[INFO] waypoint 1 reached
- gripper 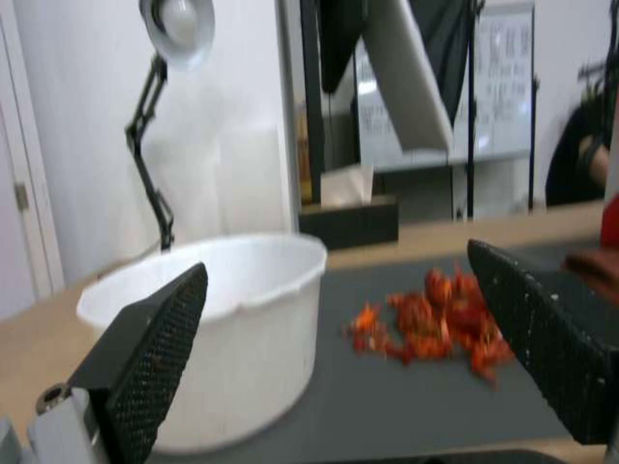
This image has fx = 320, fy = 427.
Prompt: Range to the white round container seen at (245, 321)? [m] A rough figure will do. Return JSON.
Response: {"value_m": 0.22}

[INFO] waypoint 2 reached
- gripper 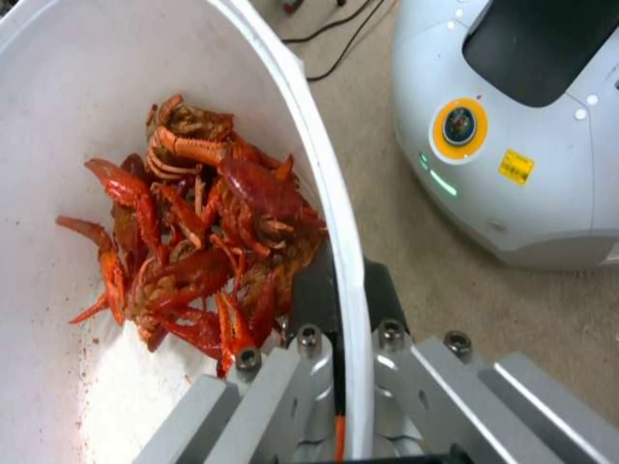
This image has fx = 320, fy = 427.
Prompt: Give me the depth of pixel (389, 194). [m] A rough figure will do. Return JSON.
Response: {"value_m": 0.79}

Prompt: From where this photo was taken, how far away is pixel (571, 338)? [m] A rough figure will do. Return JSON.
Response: {"value_m": 0.58}

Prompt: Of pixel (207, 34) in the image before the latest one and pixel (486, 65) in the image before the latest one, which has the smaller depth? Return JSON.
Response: {"value": "pixel (207, 34) in the image before the latest one"}

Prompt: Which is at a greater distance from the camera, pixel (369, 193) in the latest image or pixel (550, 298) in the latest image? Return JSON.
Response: {"value": "pixel (369, 193) in the latest image"}

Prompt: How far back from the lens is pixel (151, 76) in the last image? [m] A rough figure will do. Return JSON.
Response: {"value_m": 0.19}

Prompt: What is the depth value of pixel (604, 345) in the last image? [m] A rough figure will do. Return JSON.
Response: {"value_m": 0.56}

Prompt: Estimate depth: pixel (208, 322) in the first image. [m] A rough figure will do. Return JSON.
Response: {"value_m": 0.21}

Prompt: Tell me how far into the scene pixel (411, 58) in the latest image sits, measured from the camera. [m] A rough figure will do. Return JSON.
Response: {"value_m": 0.58}

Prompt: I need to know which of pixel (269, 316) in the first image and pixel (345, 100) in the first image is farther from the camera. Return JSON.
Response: {"value": "pixel (345, 100) in the first image"}

